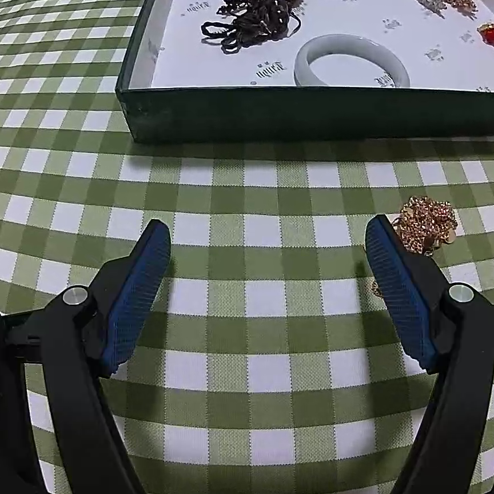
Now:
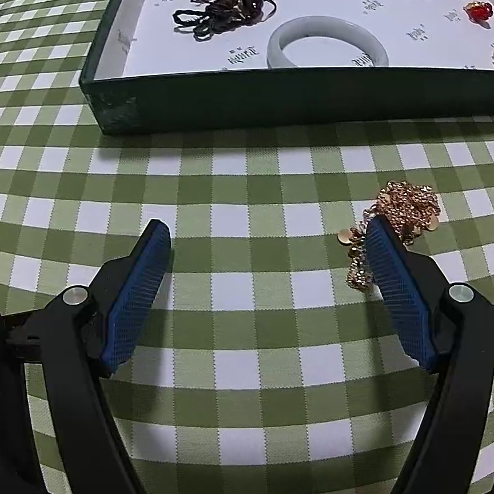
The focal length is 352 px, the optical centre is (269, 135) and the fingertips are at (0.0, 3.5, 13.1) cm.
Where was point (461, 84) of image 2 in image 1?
[476, 105]
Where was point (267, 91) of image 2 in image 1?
[297, 107]
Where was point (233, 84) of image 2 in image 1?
[265, 99]
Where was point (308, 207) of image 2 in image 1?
[336, 219]
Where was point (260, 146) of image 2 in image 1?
[289, 160]
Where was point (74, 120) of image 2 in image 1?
[103, 127]
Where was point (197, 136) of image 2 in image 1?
[228, 148]
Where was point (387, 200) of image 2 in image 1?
[410, 214]
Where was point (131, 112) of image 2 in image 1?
[166, 123]
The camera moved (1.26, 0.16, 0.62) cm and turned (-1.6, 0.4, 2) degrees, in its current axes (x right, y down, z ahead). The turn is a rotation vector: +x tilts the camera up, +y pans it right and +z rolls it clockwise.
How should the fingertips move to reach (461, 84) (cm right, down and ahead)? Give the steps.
Match in image 1: (476, 105)
Lens distortion: too large to triangulate
Estimated depth ≈ 15.2 cm
Right of the camera ≈ 9.4 cm
Down from the camera ≈ -2.5 cm
Offset = (right, down, depth) − fingertips = (9.4, -2.5, 15.2) − (0.0, 3.5, 13.1) = (9.4, -6.0, 2.1) cm
Between the fingers? no
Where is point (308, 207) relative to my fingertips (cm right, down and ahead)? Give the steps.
Match in image 1: (336, 219)
Lens distortion: too large to triangulate
Estimated depth ≈ 13.8 cm
Right of the camera = (x − centre x) × depth ÷ focal length = (308 − 269) × 13.8 ÷ 352 = 1.5 cm
Down from the camera = (y − centre y) × depth ÷ focal length = (207 − 135) × 13.8 ÷ 352 = 2.8 cm
Offset = (right, down, depth) − fingertips = (1.5, 2.8, 13.8) − (0.0, 3.5, 13.1) = (1.5, -0.7, 0.7) cm
Between the fingers? maybe
